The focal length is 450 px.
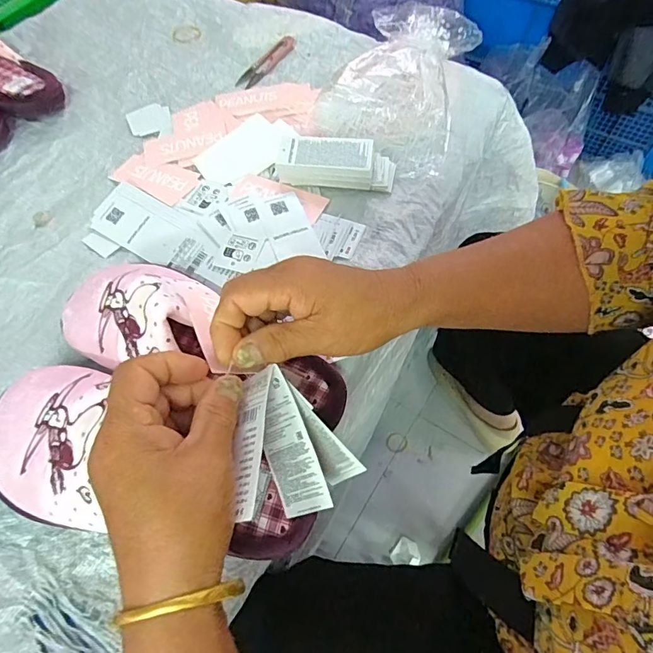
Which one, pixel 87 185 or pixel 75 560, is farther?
pixel 87 185

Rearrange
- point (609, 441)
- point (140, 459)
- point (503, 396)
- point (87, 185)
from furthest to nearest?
1. point (503, 396)
2. point (87, 185)
3. point (609, 441)
4. point (140, 459)

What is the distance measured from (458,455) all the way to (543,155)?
777 mm

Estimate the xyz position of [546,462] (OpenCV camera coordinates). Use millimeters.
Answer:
(162, 100, 333)

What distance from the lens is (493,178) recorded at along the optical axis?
64.3 centimetres

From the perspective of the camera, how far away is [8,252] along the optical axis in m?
0.442

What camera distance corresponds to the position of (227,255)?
1.405ft

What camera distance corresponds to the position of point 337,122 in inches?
19.42

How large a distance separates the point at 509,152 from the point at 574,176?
68.5 centimetres

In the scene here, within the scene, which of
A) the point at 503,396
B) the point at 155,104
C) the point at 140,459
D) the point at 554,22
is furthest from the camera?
the point at 554,22

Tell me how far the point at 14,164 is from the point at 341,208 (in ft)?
1.191

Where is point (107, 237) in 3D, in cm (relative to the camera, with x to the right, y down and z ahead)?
(-21.9, -8.8, 45.3)

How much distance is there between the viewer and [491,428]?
0.825 metres

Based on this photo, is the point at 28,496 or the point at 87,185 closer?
the point at 28,496

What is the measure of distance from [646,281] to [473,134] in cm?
30.2

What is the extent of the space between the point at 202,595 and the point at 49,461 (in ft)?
0.502

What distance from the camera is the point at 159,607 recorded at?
0.200 meters

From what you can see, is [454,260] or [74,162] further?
[74,162]

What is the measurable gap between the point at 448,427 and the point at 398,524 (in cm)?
20.7

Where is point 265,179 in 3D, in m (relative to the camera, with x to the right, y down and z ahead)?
(-0.064, -0.153, 0.475)

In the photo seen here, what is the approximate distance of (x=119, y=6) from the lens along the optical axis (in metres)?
0.636

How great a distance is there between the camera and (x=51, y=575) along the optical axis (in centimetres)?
30.5

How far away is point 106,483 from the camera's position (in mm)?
219
